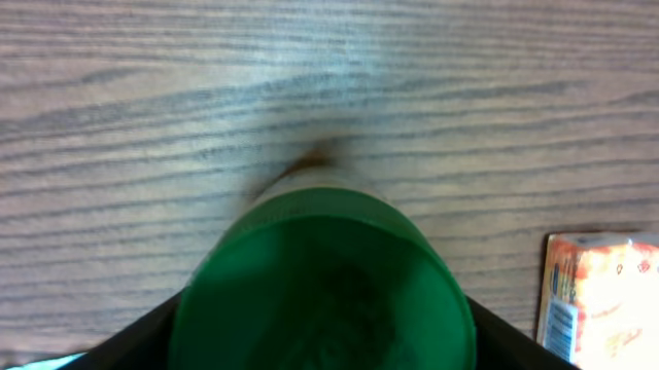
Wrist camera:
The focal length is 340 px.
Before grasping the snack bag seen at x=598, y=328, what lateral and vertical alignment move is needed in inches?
right: 4.6 inches and down: 1.7 inches
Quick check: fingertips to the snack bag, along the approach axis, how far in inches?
~1.3 inches
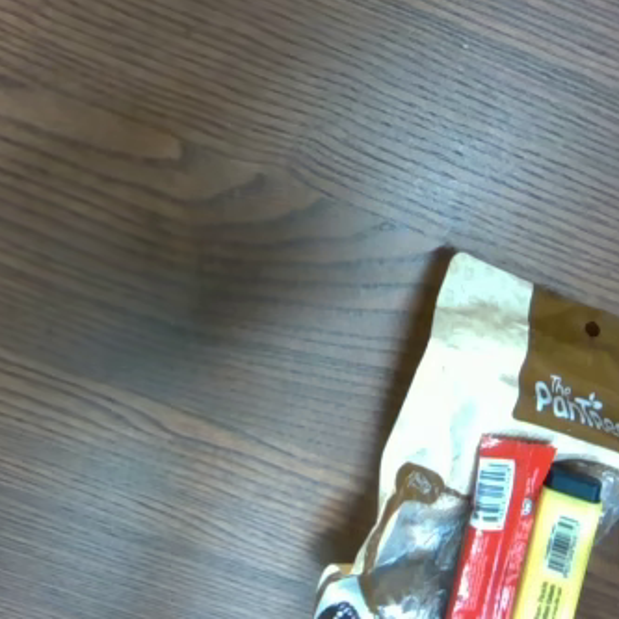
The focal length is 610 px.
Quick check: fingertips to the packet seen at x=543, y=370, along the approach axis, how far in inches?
~5.9 inches
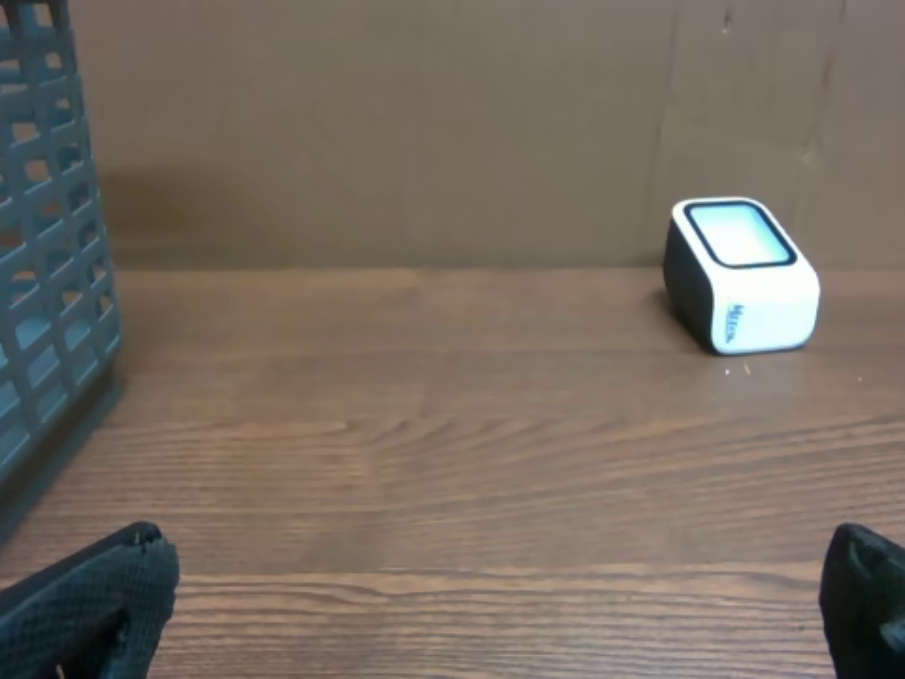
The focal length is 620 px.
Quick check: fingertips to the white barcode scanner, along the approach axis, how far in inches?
~14.2 inches
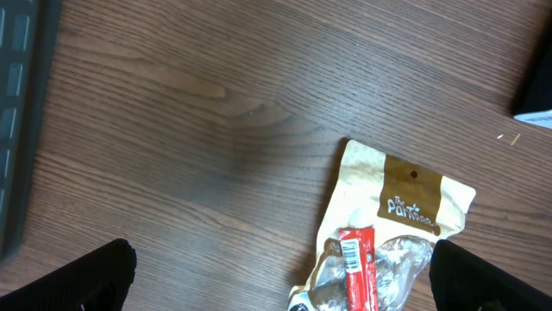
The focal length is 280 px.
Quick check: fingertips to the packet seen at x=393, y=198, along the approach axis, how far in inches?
~5.9 inches
